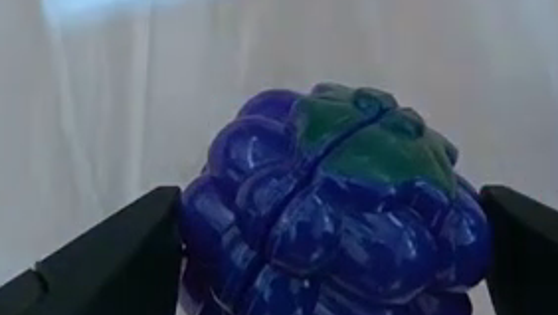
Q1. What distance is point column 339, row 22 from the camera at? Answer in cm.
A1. 16.7

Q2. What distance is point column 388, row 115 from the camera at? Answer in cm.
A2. 9.6

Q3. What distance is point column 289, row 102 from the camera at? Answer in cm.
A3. 10.3

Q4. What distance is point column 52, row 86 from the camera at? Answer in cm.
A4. 16.0

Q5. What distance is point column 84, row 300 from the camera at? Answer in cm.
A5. 6.8

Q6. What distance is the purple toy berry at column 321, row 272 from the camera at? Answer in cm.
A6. 8.6

